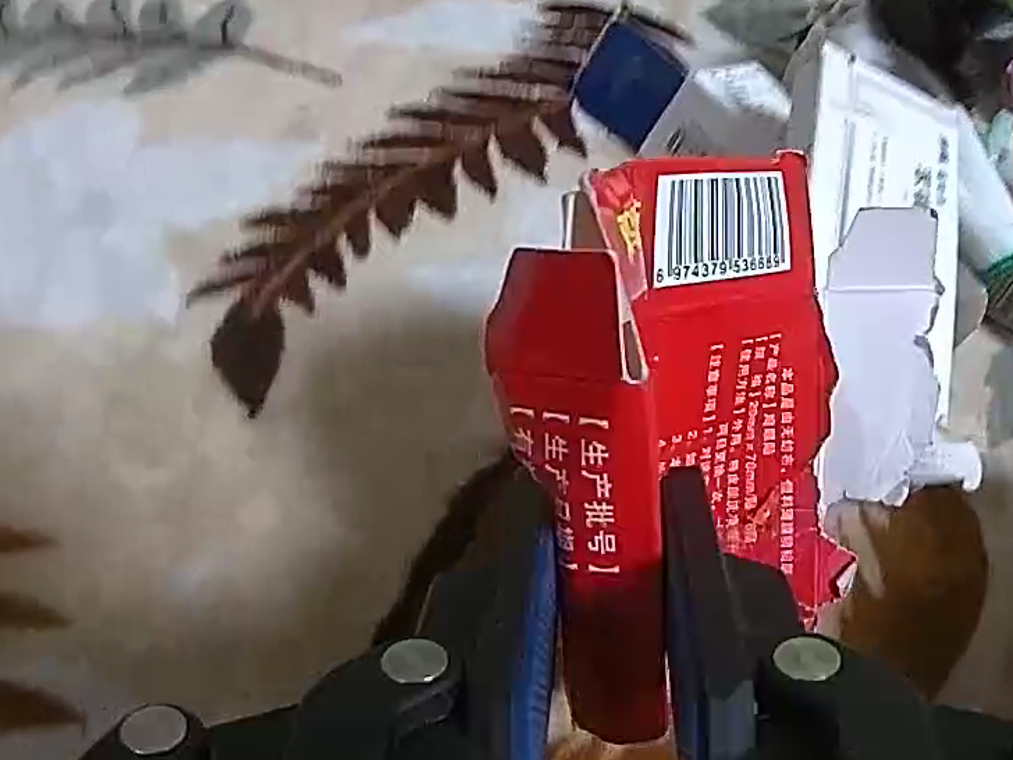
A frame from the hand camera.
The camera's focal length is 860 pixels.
<question>Suppose the arm on whichever side of the frame is closer handles the barcode at <718, 227>. Is that the right-side arm?</question>
<answer>Yes.</answer>
<question>In normalised coordinates running from -1 at the left edge to +1 at the right edge, is the torn red box at <702, 315>'s horizontal coordinate negative or positive?</question>
<answer>Positive.</answer>
<question>With x increasing rightward, is the step dx from the barcode at <718, 227> to the image centre positive?</question>
<answer>No.</answer>
